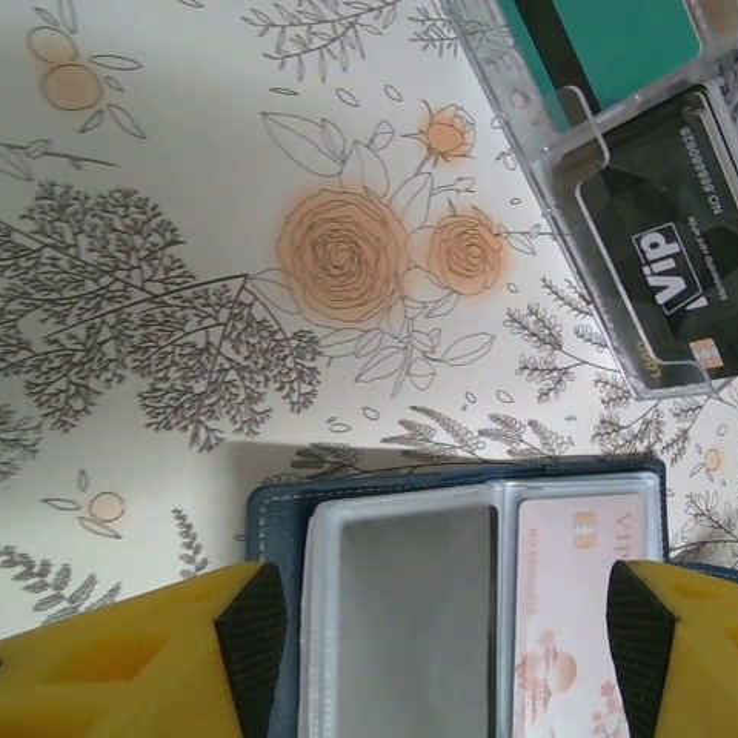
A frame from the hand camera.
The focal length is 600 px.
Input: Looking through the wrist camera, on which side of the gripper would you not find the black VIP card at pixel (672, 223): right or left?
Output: left
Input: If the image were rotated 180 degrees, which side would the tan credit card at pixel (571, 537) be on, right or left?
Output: left
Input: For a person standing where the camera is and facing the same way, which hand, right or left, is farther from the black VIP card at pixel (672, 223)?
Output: left
